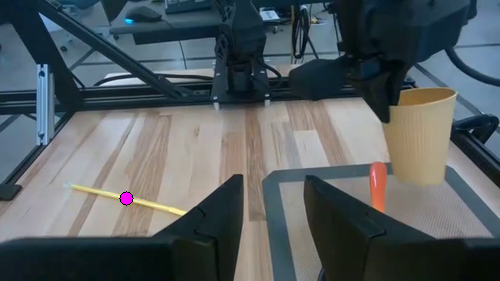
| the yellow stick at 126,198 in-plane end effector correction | Left 18.9 centimeters, down 14.7 centimeters. |
